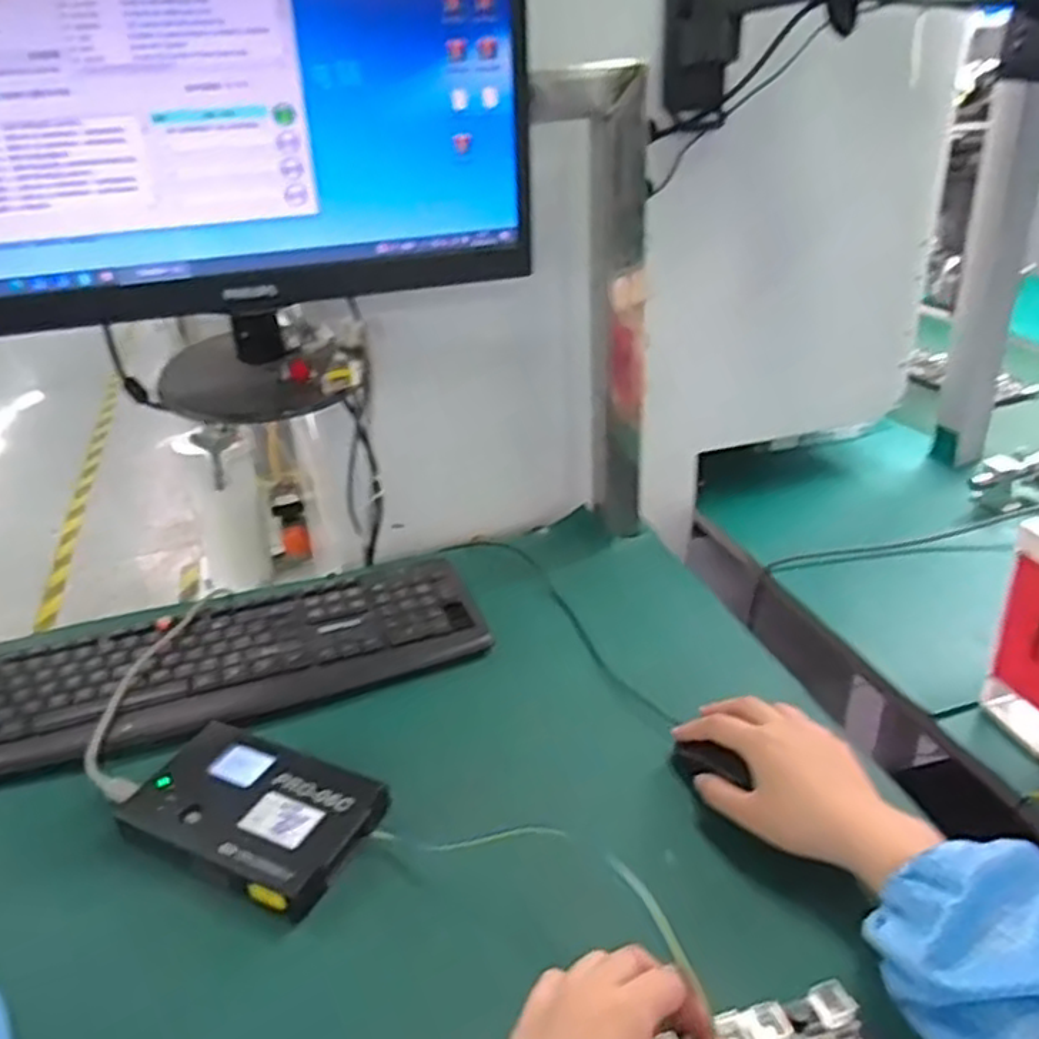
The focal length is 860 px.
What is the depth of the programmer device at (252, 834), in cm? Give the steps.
Edges: (113, 814), (390, 795)
Actual size ≈ 18.8 cm
Size in pixels = √((390 − 113)² + (814 − 795)²) = 278 px
Depth = focal length × actual size ÷ size in pixels = 860 × 18.8 ÷ 278 = 58.2 cm
